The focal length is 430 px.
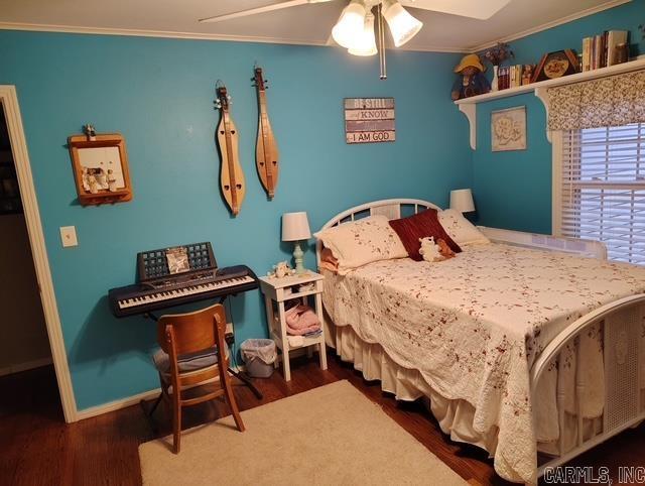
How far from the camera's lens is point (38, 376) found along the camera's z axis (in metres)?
3.47

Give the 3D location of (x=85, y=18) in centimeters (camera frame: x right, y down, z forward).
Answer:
(-132, -125, 239)

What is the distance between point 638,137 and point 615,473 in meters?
2.06

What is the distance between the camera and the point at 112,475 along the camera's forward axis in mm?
2211

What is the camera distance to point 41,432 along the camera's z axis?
266 cm

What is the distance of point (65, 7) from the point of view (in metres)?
2.21

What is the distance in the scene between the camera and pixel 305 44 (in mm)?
3201

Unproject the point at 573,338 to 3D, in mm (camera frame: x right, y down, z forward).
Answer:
(1070, 405, 1826)

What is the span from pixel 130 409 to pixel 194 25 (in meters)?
2.52

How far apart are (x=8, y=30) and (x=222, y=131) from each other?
4.18 ft

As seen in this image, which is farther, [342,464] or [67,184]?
[67,184]

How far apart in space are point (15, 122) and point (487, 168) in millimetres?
3607

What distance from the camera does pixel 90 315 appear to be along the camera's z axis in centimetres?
275

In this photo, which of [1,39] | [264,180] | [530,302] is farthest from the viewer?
[264,180]

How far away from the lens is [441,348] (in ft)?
7.09

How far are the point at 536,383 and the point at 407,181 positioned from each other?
7.84 ft

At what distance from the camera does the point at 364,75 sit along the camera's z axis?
348cm

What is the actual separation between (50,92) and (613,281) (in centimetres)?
329

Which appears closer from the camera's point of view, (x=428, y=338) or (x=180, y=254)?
(x=428, y=338)

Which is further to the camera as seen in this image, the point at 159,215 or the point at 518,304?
the point at 159,215

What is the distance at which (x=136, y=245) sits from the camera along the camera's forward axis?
2840 mm

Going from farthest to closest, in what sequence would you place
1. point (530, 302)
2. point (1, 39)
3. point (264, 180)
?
point (264, 180), point (1, 39), point (530, 302)

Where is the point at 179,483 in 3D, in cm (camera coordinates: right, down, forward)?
(-69, 116, 207)
